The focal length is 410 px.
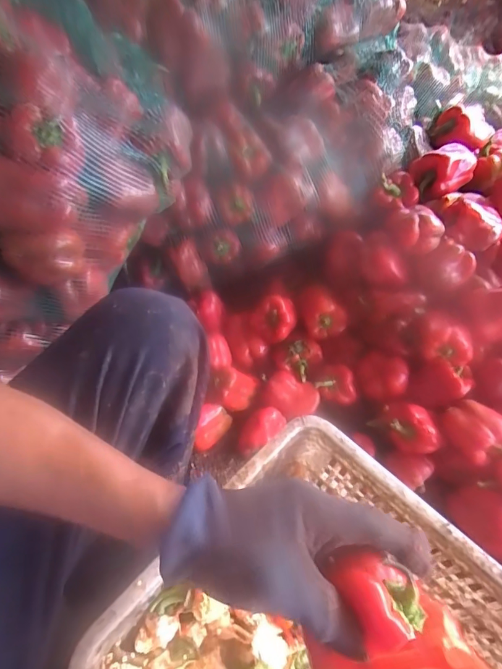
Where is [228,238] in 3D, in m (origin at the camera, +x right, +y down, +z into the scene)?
(-0.050, -0.215, 0.906)

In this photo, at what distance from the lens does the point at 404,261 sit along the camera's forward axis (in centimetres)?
78.0

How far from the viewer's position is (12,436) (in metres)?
0.307

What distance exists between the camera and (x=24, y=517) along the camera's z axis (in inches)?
13.37

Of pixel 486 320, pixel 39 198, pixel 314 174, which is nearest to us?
pixel 39 198

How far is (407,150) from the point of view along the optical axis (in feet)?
2.982

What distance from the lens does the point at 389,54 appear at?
864mm

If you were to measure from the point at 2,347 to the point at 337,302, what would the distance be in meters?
0.634

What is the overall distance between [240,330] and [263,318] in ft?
0.197

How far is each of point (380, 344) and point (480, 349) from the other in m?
0.174

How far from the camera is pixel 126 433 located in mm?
363

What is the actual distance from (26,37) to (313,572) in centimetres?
88.1

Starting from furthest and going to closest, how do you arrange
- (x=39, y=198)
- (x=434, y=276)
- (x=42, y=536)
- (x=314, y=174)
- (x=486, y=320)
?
(x=314, y=174), (x=434, y=276), (x=486, y=320), (x=39, y=198), (x=42, y=536)

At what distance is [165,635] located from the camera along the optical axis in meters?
0.421

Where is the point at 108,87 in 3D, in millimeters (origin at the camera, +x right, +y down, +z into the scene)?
(-268, -464, 762)

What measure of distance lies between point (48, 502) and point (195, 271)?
0.666m

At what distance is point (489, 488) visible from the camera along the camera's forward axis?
665 mm

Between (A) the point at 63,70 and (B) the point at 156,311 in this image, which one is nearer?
(B) the point at 156,311

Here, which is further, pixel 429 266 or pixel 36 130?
pixel 429 266

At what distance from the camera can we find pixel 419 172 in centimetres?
82.7

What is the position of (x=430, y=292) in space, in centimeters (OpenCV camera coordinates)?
(35.6, -8.3, 80.5)

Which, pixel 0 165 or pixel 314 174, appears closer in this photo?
pixel 0 165

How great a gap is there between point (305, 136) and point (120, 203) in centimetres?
49.0
